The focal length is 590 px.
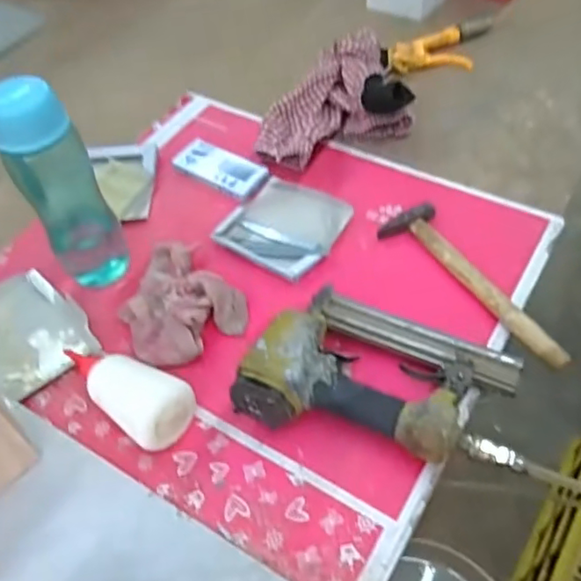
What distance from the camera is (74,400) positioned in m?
0.586

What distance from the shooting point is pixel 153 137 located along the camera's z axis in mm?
828

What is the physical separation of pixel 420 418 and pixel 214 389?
205 millimetres

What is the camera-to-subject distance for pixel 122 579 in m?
0.465

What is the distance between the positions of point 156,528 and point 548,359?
0.389 meters

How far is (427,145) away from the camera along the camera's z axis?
2.581 ft

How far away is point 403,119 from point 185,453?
53.2 centimetres

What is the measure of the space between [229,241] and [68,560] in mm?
365

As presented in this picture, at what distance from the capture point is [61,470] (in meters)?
0.518

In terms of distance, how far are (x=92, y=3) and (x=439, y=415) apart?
1.029m

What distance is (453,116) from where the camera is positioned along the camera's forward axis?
0.795 m

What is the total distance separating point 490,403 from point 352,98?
2.636 ft

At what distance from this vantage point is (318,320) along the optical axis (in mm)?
565

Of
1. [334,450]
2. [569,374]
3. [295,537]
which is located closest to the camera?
[295,537]

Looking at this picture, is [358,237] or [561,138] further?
[561,138]

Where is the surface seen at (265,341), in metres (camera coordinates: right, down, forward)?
(-0.022, 0.046, 0.533)

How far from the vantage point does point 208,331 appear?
2.019 feet

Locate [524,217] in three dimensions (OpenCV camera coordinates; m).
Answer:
(0.277, -0.086, 0.695)

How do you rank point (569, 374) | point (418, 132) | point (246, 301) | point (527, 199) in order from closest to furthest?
point (246, 301) < point (527, 199) < point (418, 132) < point (569, 374)

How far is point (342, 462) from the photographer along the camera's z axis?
0.526 meters

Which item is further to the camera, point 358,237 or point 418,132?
point 418,132

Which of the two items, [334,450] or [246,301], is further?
[246,301]

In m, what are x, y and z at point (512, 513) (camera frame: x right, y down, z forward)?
(0.433, 0.435, 1.141)
